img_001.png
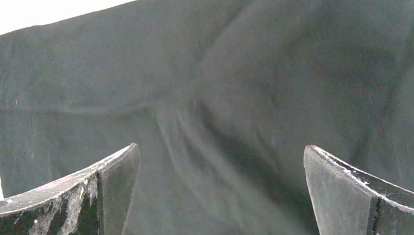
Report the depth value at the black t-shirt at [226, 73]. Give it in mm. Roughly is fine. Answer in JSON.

{"estimate_mm": 246}

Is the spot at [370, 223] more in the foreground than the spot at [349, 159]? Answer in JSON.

{"estimate": true}

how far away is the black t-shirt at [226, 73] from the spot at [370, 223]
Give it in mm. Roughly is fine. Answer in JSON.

{"estimate_mm": 184}

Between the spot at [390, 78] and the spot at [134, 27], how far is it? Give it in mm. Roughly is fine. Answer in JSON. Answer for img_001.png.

{"estimate_mm": 248}

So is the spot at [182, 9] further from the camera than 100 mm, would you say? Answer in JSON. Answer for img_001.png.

{"estimate": true}

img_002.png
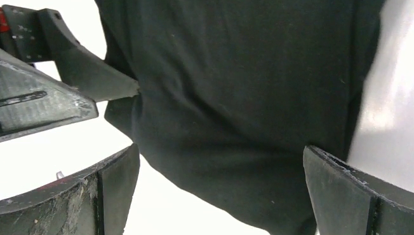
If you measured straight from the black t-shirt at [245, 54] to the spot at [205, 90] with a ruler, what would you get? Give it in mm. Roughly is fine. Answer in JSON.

{"estimate_mm": 47}

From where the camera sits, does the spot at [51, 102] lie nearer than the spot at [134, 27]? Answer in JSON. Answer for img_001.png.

{"estimate": false}

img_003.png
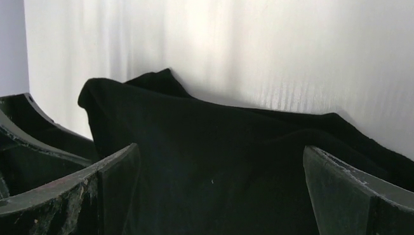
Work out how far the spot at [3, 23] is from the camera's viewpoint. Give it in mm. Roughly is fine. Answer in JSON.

{"estimate_mm": 636}

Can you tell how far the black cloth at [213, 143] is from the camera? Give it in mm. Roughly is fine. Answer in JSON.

{"estimate_mm": 188}

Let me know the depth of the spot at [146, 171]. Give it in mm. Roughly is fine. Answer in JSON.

{"estimate_mm": 237}

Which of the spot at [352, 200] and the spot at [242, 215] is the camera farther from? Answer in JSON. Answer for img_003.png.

{"estimate": "spot at [242, 215]"}

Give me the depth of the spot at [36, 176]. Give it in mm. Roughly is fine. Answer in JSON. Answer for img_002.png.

{"estimate_mm": 765}

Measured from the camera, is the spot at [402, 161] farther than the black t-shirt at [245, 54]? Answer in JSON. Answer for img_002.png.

{"estimate": false}

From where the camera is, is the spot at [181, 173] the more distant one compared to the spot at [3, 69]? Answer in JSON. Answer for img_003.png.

{"estimate": false}

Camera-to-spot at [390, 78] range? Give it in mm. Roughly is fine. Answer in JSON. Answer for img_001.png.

{"estimate_mm": 175}

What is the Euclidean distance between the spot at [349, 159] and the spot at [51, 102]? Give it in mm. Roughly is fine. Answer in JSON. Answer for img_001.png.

{"estimate_mm": 403}

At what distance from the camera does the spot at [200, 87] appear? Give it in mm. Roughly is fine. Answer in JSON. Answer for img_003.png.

{"estimate_mm": 214}

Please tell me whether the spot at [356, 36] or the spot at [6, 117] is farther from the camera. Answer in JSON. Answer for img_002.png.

{"estimate": "spot at [6, 117]"}

